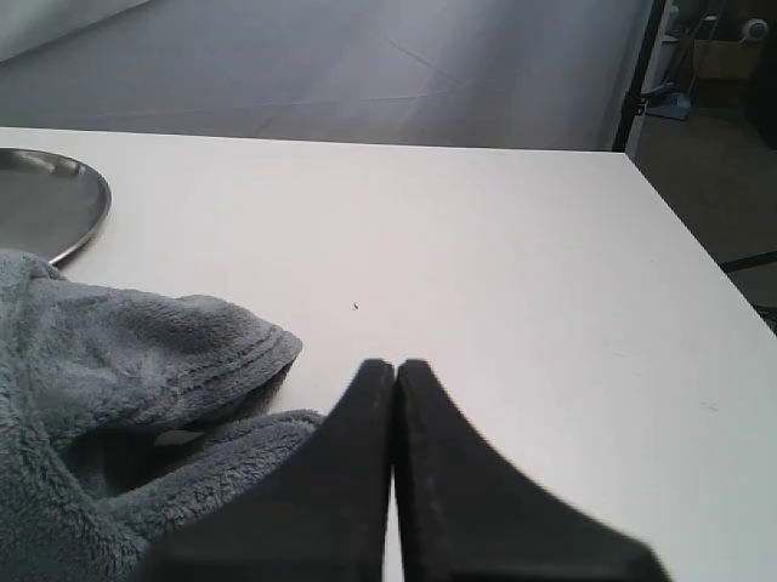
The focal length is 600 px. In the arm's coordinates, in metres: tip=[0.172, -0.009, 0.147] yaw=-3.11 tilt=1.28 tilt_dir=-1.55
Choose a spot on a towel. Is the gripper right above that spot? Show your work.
Towel: pixel (112, 372)
Going straight down, the gripper lands: below the picture
Error right in the picture ≈ -0.099 m
Error up in the picture ≈ 0.078 m
Picture right, in the arm's axes = (cos(yaw), sin(yaw)) = (cos(-3.11), sin(-3.11)) = (-1.000, -0.032)
Picture up, in the arm's axes = (-sin(yaw), cos(yaw)) = (0.032, -1.000)
Move = error right * picture right + error up * picture up = -0.099 * (-1.000, -0.032) + 0.078 * (0.032, -1.000) = (0.101, -0.075) m
Goal = tip + move = (0.172, -0.009) + (0.101, -0.075) = (0.273, -0.084) m
Length of the move = sqrt(0.101^2 + (-0.075)^2) = 0.126 m
Lined up (within 0.02 m)? 0.126 >= 0.02, so no
